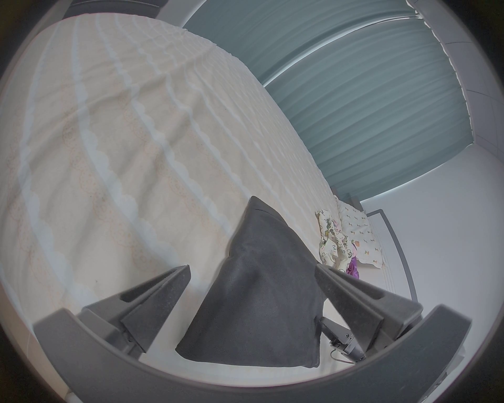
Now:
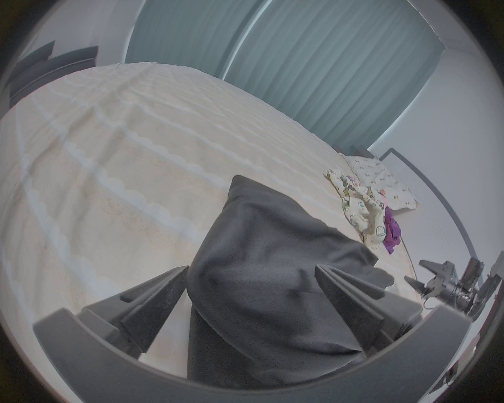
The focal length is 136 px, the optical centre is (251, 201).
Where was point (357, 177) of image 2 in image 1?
[340, 222]
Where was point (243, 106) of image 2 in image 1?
[275, 126]
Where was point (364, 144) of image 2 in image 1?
[359, 196]
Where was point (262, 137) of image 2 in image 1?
[282, 165]
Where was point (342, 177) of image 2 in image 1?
[328, 220]
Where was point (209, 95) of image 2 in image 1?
[253, 106]
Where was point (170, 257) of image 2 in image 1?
[213, 240]
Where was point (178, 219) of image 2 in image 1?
[221, 215]
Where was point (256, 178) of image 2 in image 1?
[271, 201]
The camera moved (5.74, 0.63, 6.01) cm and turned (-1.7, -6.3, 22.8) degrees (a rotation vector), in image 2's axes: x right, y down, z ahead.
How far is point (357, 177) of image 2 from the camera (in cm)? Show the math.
Same point in image 1: (340, 222)
Lens distortion: too large to triangulate
Depth ≈ 87.9 cm
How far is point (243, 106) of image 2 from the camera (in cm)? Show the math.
Same point in image 1: (275, 126)
Lens distortion: too large to triangulate
Depth ≈ 49.2 cm
